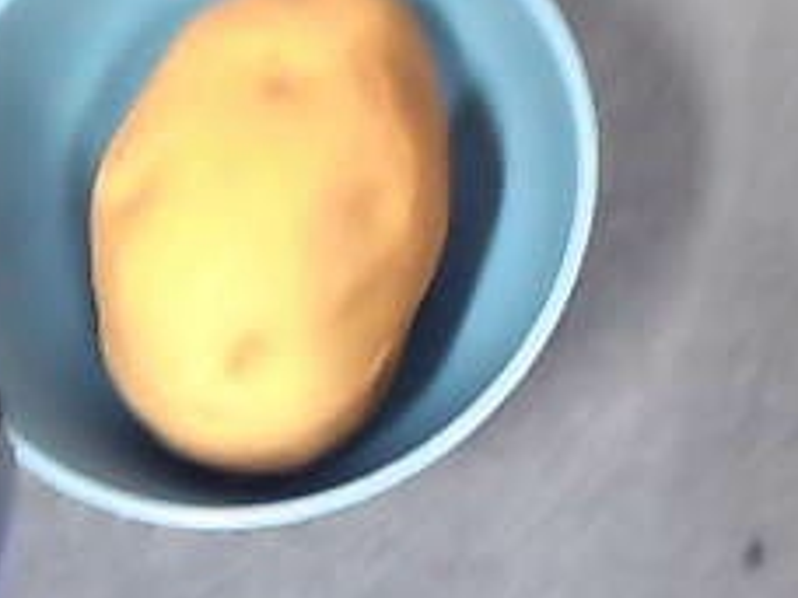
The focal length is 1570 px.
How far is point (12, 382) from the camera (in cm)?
27.5
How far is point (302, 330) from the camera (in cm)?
26.6
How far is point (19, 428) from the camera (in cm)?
26.4
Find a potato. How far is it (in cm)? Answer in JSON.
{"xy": [278, 211], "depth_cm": 26.7}
